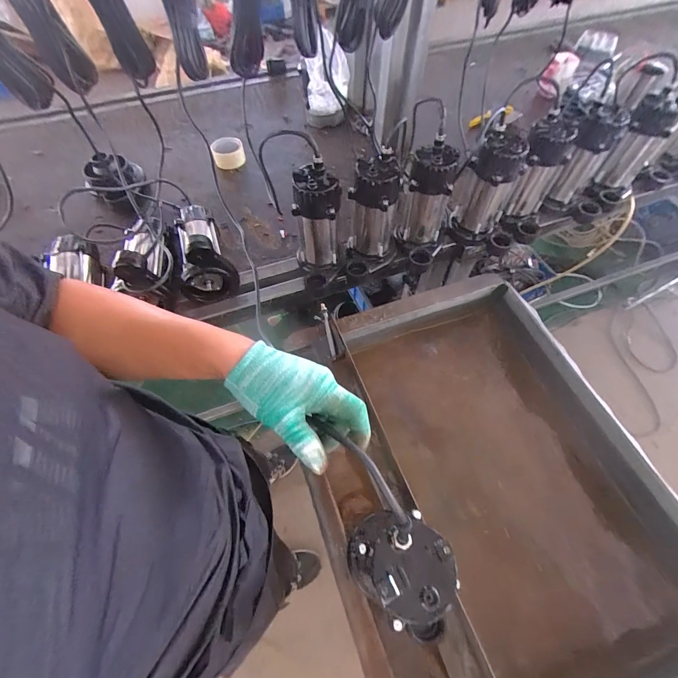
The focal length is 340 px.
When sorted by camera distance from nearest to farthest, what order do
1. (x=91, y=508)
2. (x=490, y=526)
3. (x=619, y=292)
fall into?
(x=91, y=508), (x=490, y=526), (x=619, y=292)

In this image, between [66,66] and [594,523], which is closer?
[66,66]

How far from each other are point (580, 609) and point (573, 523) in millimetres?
137

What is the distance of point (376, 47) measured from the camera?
816 millimetres

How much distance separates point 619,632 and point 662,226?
1938 millimetres

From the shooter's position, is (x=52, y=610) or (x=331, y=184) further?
(x=331, y=184)

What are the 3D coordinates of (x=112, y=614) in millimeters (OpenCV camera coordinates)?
(-147, 179, 219)

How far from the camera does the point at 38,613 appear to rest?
0.17 metres

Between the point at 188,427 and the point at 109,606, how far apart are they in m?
0.21

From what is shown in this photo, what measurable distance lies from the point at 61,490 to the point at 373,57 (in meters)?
1.07

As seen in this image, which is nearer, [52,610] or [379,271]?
[52,610]

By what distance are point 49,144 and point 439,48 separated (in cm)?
131.0

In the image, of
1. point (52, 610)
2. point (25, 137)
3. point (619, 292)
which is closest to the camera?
point (52, 610)

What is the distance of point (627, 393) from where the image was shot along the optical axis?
1.45 m

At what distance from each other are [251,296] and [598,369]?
5.161 feet

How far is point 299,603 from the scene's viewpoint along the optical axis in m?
1.05

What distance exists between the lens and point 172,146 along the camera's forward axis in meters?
1.02

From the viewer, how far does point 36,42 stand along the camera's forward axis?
54.6 cm

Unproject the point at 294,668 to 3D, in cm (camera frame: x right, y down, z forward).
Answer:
(-11.9, 88.6, 90.8)

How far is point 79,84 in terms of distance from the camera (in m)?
0.58

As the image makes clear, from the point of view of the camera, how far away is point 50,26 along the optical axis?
20.31 inches

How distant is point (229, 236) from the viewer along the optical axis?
2.710 ft

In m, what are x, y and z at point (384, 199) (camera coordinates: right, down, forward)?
(0.086, -0.267, 0.642)
